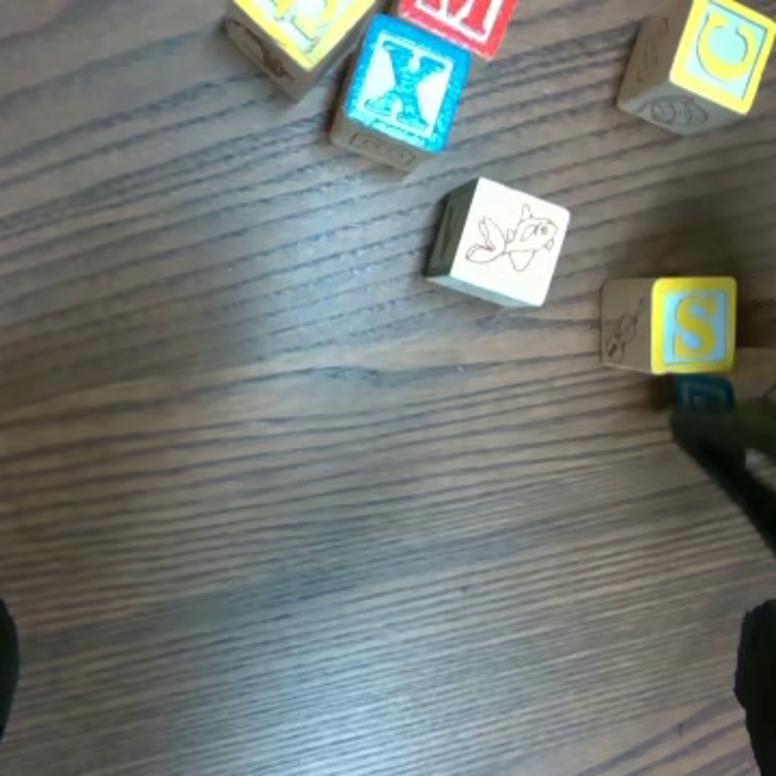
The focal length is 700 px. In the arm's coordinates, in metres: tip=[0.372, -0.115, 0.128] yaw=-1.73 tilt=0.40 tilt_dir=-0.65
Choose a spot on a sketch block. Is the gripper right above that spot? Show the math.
Sketch block: pixel (503, 229)
Spot straight below the gripper: (283, 449)
Error right in the picture ~ 0.061 m
Error up in the picture ~ 0.070 m
Picture right, in the arm's axes = (cos(yaw), sin(yaw)) = (cos(-1.73), sin(-1.73)) = (-0.159, -0.987)
Picture up, in the arm's axes = (-sin(yaw), cos(yaw)) = (0.987, -0.159)
Move = error right * picture right + error up * picture up = 0.061 * (-0.159, -0.987) + 0.070 * (0.987, -0.159) = (0.059, -0.071) m
Goal = tip + move = (0.372, -0.115) + (0.059, -0.071) = (0.431, -0.186) m
Length of the move = sqrt(0.059**2 + (-0.071)**2) = 0.092 m
Lined up (within 0.02 m)? 0.092 >= 0.02, so no
